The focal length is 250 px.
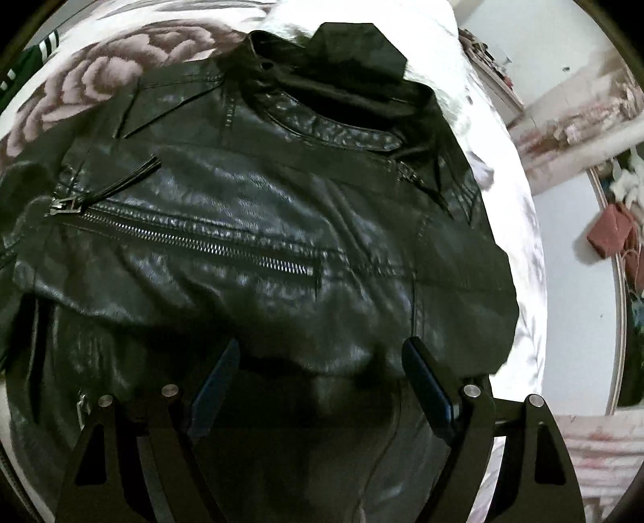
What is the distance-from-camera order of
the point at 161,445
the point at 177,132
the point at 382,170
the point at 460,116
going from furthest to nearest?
the point at 460,116
the point at 382,170
the point at 177,132
the point at 161,445

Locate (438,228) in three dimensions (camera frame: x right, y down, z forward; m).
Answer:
(0.094, -0.035, 0.176)

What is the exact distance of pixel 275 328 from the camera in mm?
123

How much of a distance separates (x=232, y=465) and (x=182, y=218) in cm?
13.4

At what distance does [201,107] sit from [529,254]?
0.490 meters

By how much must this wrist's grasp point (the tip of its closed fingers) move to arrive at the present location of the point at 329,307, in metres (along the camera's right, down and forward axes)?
(0.005, -0.017, 0.007)

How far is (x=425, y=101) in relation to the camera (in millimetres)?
202

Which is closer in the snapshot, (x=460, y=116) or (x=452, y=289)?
(x=452, y=289)

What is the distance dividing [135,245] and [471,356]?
0.241 metres

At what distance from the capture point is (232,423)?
0.106 m

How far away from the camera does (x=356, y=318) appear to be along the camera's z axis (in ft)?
0.460

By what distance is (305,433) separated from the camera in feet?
0.376

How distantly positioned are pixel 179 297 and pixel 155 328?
21 millimetres

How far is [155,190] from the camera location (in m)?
0.111

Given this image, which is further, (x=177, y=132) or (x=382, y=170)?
(x=382, y=170)

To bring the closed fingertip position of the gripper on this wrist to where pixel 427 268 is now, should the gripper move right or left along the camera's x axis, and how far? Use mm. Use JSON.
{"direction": "right", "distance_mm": 76}

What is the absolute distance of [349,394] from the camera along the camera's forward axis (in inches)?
5.13

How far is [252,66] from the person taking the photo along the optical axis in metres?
0.156

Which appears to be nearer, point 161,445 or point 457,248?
point 161,445

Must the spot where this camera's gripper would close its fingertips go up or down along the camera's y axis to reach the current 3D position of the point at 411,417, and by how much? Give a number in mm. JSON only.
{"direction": "down", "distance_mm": 58}

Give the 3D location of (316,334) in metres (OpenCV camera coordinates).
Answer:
(-0.001, 0.033, 0.130)

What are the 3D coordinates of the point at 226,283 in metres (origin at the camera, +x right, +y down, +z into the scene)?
(-0.046, 0.005, 0.119)

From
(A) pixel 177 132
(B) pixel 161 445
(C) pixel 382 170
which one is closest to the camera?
(B) pixel 161 445

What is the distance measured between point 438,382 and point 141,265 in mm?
144

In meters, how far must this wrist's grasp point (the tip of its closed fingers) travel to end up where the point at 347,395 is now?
0.037

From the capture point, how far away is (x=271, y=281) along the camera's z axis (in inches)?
5.00

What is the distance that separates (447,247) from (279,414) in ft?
0.542
